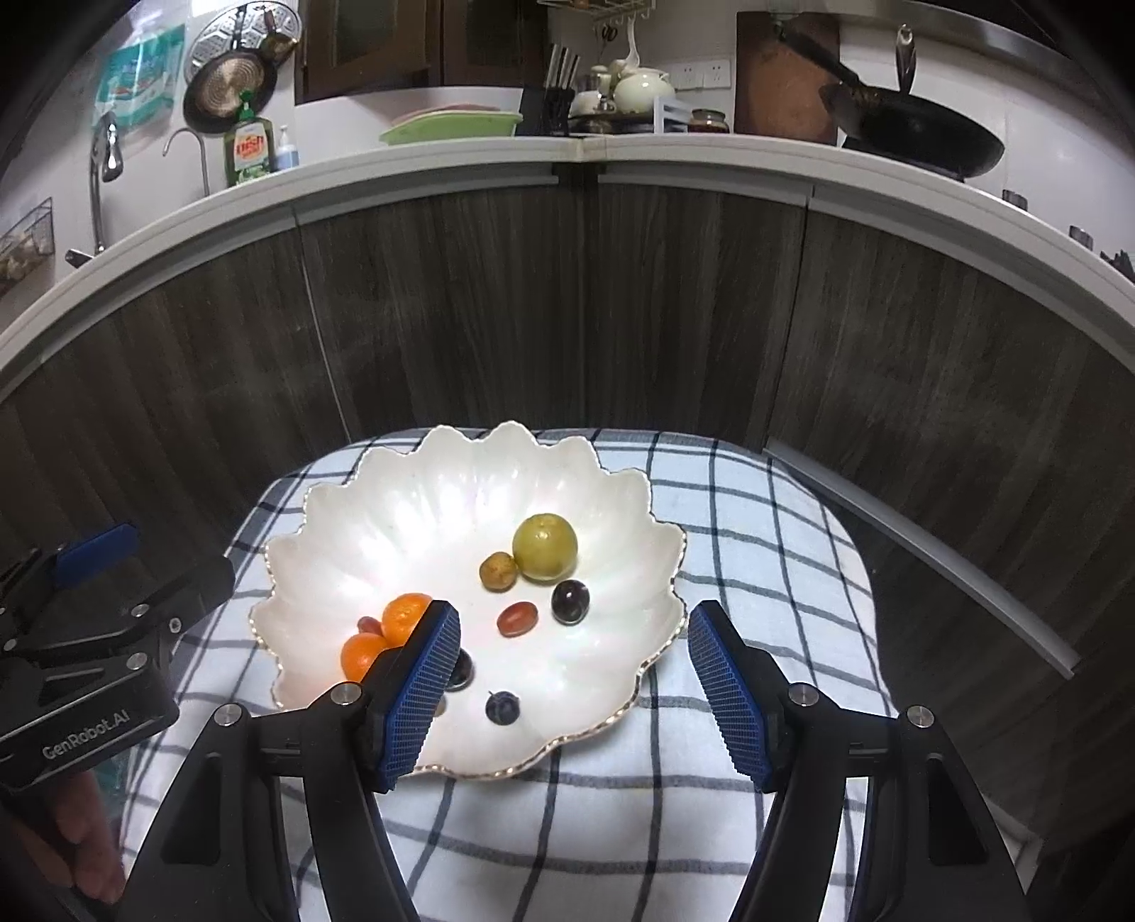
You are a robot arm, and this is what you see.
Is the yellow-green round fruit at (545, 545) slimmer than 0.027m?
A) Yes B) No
B
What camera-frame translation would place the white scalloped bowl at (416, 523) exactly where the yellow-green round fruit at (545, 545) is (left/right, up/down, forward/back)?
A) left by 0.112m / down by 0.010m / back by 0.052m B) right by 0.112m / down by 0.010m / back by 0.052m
B
